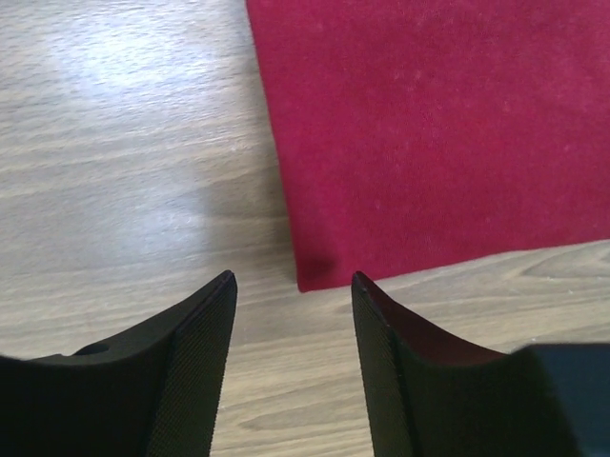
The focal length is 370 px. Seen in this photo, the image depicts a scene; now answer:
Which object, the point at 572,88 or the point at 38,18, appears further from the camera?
the point at 572,88

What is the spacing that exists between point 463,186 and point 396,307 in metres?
0.087

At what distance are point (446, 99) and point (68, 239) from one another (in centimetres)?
17.0

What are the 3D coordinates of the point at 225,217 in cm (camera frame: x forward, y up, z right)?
(16.3, 0.7, -3.6)

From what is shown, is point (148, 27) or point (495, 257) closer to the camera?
point (148, 27)

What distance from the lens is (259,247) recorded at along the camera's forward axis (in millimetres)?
170

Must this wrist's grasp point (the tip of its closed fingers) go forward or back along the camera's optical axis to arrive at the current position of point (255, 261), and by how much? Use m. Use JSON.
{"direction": "forward", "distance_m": 0.024}

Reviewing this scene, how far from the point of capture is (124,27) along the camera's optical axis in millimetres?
131

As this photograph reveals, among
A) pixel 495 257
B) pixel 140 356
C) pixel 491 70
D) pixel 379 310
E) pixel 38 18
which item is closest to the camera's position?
pixel 140 356

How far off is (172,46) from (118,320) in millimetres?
124

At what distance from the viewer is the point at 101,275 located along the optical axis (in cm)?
16.7

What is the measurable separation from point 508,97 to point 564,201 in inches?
2.41

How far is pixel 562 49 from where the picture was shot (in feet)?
0.490

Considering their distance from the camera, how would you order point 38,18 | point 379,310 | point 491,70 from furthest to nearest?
point 491,70
point 38,18
point 379,310

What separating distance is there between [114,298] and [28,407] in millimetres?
141

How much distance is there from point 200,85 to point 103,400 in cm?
12.0

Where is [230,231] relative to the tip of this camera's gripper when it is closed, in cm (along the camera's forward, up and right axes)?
(1.6, 1.9, -2.8)

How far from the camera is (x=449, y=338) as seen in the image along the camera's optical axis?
82 mm

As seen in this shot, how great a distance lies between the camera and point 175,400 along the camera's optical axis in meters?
0.080

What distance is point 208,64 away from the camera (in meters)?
0.139

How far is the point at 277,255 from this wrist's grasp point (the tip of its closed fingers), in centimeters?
2.6

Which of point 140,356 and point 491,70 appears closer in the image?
point 140,356

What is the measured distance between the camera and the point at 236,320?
0.184 meters

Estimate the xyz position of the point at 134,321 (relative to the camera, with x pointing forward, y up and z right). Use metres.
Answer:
(0.178, -0.042, -0.083)

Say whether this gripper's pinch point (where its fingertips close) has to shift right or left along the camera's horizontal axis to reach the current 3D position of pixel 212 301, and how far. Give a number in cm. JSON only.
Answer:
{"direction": "left", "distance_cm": 2.2}

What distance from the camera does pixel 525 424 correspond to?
0.114ft

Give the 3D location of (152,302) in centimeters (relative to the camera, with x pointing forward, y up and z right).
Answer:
(17.5, -3.3, -7.3)
